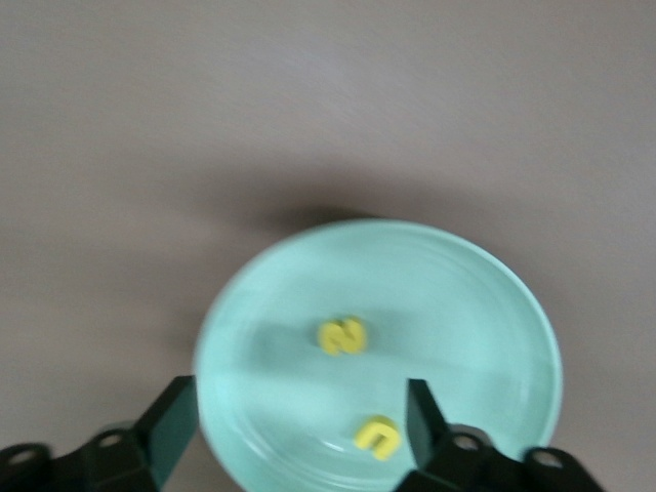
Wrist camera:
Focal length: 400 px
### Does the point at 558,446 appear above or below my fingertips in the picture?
In the picture, the point at 558,446 is below the fingertips.

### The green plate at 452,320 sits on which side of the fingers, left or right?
Right.

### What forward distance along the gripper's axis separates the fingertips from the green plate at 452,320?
Looks like 2.4in.

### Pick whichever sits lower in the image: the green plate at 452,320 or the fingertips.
The fingertips are lower in the image.

